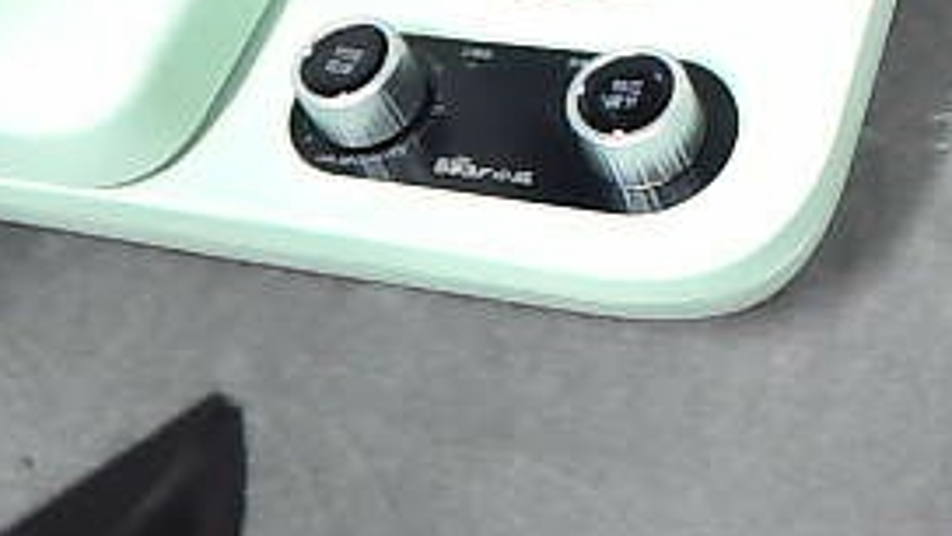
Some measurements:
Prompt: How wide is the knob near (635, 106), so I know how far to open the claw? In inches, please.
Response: 1.4 inches

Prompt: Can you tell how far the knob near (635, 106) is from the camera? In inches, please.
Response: 15.9 inches

